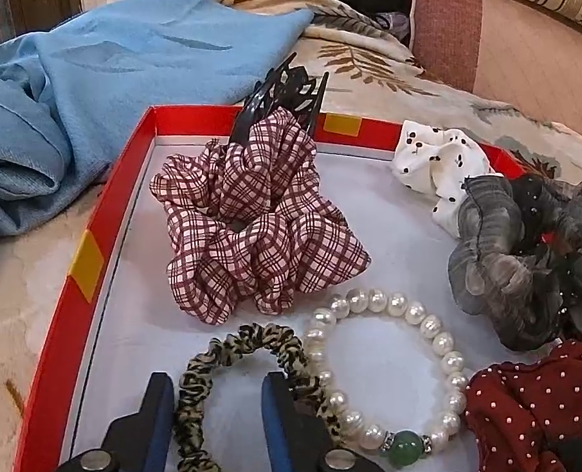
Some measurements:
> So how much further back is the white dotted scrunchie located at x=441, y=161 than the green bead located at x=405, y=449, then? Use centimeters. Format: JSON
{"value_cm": 9.7}
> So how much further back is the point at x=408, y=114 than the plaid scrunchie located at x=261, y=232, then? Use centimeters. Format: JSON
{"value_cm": 22.9}
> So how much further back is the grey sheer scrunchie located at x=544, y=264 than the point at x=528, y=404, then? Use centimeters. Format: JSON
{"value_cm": 4.3}
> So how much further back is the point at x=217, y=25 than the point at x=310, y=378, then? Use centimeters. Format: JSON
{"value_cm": 35.9}
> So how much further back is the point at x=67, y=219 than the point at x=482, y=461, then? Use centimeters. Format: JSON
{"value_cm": 7.7}
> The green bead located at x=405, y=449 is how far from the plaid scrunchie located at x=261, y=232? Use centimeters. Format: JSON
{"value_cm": 8.9}
